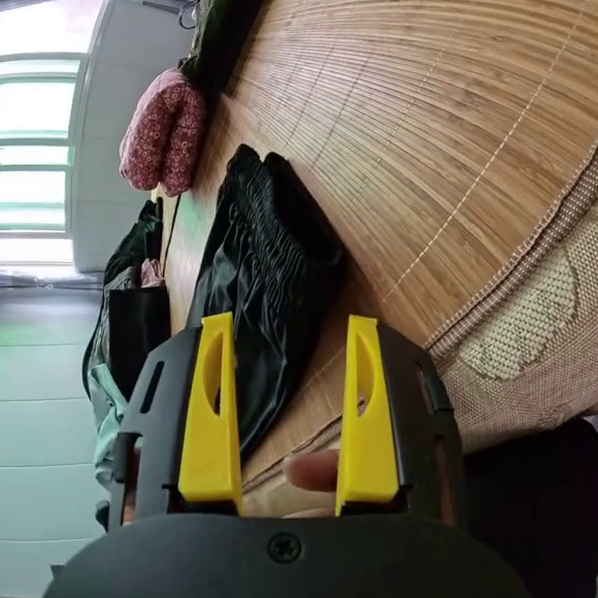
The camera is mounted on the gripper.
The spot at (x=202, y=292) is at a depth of 47.5 cm.
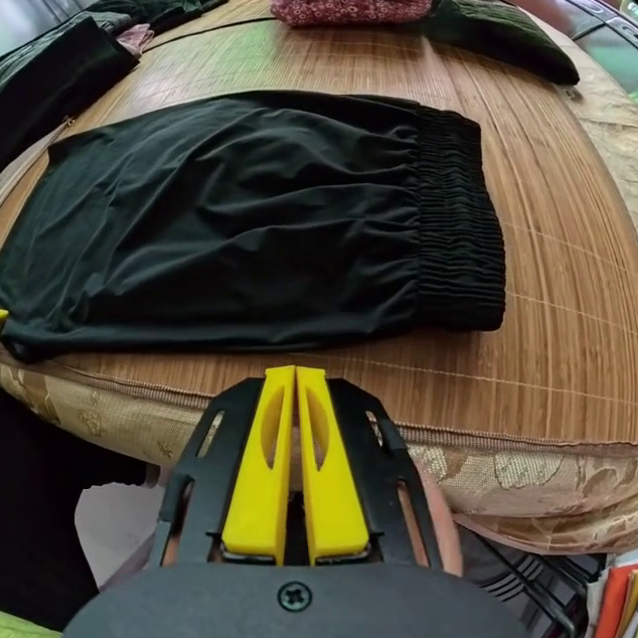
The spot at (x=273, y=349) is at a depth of 19.4 cm.
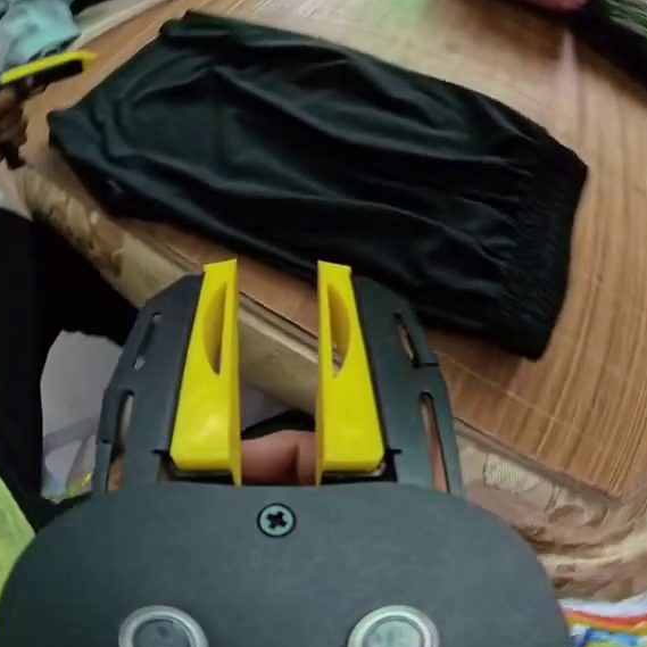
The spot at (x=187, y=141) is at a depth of 30.8 cm.
